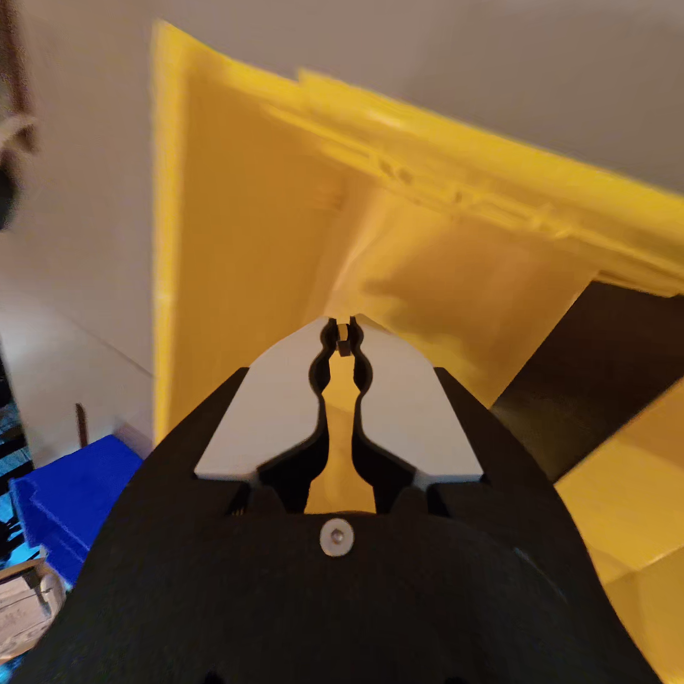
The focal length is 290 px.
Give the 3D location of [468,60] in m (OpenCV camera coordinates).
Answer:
(0.055, -0.122, 0.124)

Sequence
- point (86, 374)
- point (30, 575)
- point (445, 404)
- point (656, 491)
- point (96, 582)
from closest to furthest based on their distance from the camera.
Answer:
point (96, 582)
point (445, 404)
point (656, 491)
point (86, 374)
point (30, 575)

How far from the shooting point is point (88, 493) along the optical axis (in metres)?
0.346

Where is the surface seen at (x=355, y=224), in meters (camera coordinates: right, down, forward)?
(0.007, -0.066, 0.162)

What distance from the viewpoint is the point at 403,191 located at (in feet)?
0.437

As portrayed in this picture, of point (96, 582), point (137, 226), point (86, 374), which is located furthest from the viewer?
point (86, 374)

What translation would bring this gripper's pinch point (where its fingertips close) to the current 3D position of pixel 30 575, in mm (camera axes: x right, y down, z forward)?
(-518, 398, 333)

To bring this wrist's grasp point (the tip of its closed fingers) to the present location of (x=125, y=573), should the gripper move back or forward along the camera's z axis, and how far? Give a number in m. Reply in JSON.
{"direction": "back", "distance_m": 0.095}

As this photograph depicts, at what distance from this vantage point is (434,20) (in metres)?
0.123

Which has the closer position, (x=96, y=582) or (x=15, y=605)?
(x=96, y=582)

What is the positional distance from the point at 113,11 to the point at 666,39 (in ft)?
0.902

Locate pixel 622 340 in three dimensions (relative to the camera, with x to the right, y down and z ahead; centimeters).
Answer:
(9.5, 0.0, 9.8)

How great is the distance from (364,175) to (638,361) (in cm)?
13.7

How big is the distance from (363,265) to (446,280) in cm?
4.7

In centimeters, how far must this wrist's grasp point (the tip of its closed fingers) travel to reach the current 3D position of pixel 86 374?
38.3

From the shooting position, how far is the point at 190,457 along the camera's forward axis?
68 mm

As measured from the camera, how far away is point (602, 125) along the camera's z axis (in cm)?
11.8

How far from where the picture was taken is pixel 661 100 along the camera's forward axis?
4.32 inches

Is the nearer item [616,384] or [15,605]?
[616,384]

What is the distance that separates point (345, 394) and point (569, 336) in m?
0.136

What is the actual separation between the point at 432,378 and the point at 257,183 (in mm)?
90

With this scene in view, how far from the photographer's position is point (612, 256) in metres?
0.082

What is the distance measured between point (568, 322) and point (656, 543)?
0.157 meters

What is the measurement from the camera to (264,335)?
16.3 cm

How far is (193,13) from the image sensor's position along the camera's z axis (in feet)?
0.508

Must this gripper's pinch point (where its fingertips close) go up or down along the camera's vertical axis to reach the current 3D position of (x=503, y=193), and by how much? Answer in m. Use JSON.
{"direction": "up", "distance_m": 0.025}

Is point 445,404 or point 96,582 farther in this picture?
point 445,404
